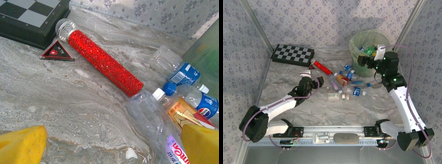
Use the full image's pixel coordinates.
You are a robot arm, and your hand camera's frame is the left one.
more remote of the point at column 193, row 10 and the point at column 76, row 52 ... the point at column 193, row 10
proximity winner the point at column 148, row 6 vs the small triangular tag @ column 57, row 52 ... the small triangular tag @ column 57, row 52
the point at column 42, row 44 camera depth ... 274 millimeters
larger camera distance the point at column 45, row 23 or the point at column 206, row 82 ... the point at column 206, row 82
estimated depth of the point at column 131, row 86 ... 268 millimeters
